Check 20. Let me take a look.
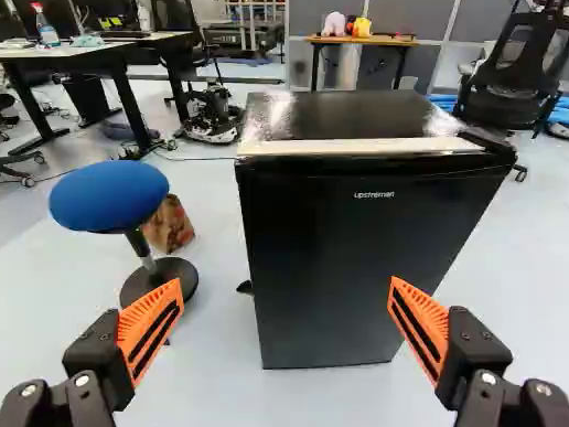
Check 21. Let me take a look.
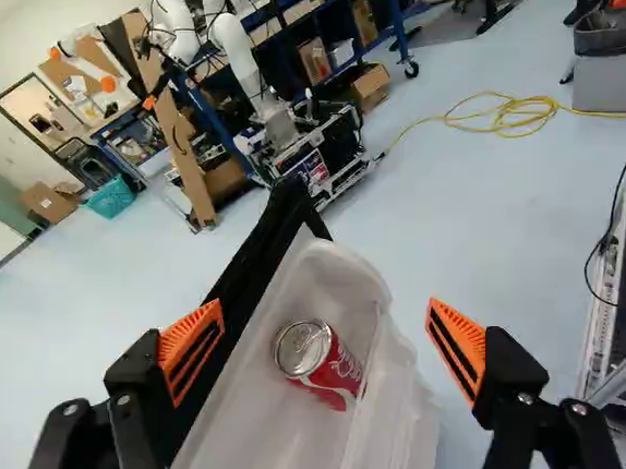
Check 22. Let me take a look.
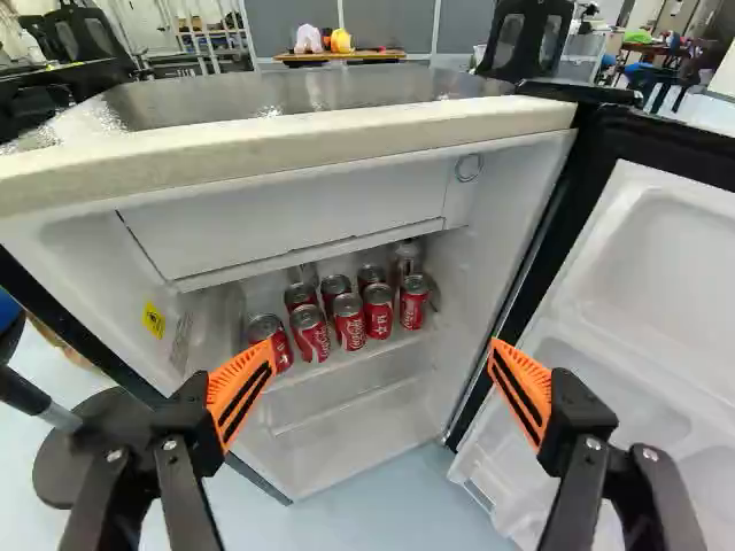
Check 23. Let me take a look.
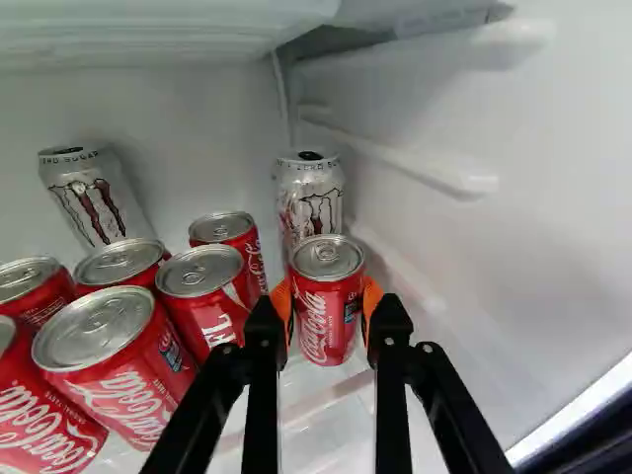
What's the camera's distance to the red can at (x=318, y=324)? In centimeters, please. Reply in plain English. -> The picture puts the red can at (x=318, y=324) at a depth of 15.6 cm.
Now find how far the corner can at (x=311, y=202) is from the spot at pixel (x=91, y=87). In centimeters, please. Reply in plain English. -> As the crow flies, the spot at pixel (x=91, y=87) to the corner can at (x=311, y=202) is 25.8 cm.
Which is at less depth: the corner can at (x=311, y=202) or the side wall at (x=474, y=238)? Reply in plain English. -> Of the corner can at (x=311, y=202) and the side wall at (x=474, y=238), the camera is closer to the side wall.
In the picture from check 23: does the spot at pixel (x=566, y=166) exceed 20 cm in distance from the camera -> no
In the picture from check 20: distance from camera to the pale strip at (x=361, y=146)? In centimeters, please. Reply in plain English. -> Seen from the camera, the pale strip at (x=361, y=146) lies at a depth of 45.7 cm.
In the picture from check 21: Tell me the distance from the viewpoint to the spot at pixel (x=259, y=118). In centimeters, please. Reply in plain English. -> The z-distance from the camera to the spot at pixel (x=259, y=118) is 143.0 cm.
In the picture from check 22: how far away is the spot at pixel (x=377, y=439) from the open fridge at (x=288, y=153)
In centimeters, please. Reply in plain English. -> From the open fridge at (x=288, y=153) to the spot at pixel (x=377, y=439) it is 75.4 cm.
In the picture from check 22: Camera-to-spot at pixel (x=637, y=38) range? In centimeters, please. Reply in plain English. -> The camera sees the spot at pixel (x=637, y=38) at a depth of 360.5 cm.
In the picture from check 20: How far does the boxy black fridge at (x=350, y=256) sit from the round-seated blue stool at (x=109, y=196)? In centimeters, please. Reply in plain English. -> The round-seated blue stool at (x=109, y=196) and the boxy black fridge at (x=350, y=256) sit about 64.3 cm from each other.
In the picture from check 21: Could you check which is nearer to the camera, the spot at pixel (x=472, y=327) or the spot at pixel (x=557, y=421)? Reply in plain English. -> Out of the spot at pixel (x=472, y=327) and the spot at pixel (x=557, y=421), closest to the camera is the spot at pixel (x=557, y=421).
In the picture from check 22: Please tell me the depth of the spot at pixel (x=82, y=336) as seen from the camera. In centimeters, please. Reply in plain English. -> The depth of the spot at pixel (x=82, y=336) is 20.3 cm.
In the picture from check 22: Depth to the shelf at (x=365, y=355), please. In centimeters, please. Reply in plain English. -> Along the camera's viewing axis, the shelf at (x=365, y=355) is 50.3 cm out.
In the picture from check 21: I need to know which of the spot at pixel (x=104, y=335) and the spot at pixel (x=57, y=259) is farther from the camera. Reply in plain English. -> Checking the spot at pixel (x=104, y=335) against the spot at pixel (x=57, y=259), the farther from the camera turns out to be the spot at pixel (x=57, y=259).
